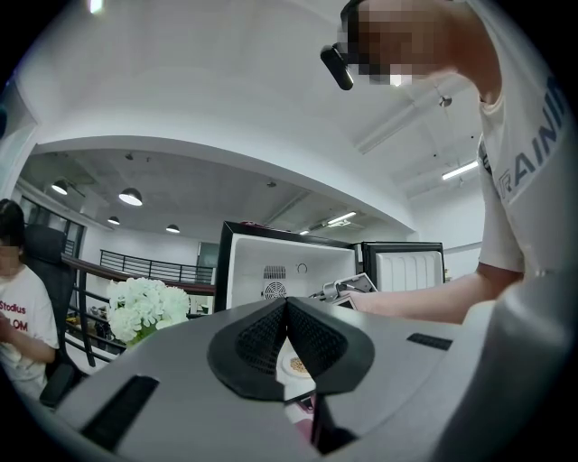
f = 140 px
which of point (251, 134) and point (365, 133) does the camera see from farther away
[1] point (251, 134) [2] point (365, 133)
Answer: [2] point (365, 133)
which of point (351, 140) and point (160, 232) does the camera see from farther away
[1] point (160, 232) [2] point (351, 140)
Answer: [1] point (160, 232)
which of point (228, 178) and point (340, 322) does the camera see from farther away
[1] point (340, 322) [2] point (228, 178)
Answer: [2] point (228, 178)
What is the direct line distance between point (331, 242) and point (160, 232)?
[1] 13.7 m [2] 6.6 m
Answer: [2] 6.6 m
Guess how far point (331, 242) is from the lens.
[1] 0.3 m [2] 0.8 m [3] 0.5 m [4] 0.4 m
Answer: [4] 0.4 m
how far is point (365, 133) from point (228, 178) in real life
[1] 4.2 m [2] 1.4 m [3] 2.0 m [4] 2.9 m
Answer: [4] 2.9 m
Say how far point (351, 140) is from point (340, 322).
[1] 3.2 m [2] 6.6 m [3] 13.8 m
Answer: [1] 3.2 m
